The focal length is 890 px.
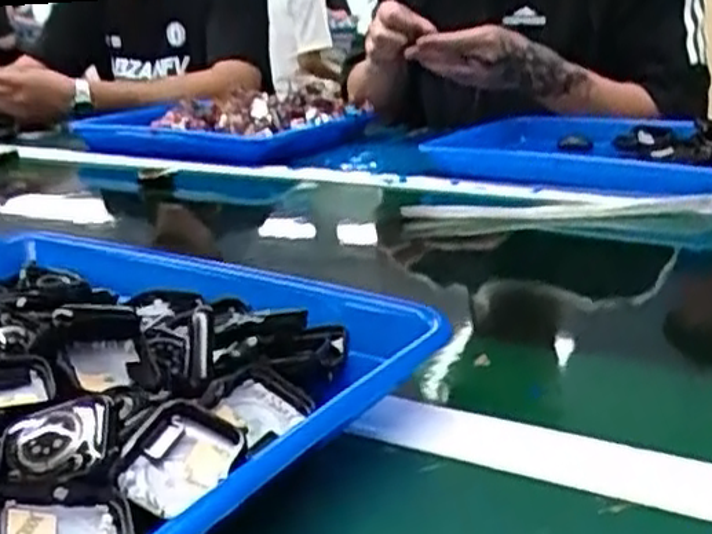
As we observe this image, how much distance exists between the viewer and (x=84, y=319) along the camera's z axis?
390mm

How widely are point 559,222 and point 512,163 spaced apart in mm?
96

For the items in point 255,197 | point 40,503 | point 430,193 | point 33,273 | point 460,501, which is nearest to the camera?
point 40,503

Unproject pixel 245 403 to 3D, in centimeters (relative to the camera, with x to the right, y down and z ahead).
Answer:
(-4.4, 5.5, 35.4)

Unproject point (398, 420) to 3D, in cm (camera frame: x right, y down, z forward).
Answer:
(2.0, 7.2, 41.4)

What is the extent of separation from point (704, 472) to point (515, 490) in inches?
3.03

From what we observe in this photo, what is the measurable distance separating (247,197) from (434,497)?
3.417ft

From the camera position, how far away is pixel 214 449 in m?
0.323

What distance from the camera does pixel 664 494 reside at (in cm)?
36.2

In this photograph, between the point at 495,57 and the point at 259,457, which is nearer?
the point at 259,457

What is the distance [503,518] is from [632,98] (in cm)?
92.9

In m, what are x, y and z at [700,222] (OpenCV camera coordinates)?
(0.289, -0.038, 0.747)

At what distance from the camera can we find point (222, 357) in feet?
1.304

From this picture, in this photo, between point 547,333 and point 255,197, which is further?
point 547,333

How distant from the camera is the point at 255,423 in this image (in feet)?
1.133

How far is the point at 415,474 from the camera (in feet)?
1.189

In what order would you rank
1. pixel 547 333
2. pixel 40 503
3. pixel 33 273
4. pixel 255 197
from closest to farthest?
1. pixel 40 503
2. pixel 33 273
3. pixel 255 197
4. pixel 547 333

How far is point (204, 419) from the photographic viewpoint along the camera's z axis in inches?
13.15

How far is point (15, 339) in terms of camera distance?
0.414 meters

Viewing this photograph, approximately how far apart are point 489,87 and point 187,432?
86.7 cm

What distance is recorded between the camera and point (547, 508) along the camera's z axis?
1.104ft

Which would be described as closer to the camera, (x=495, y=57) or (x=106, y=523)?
(x=106, y=523)

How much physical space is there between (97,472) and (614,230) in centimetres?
56.4
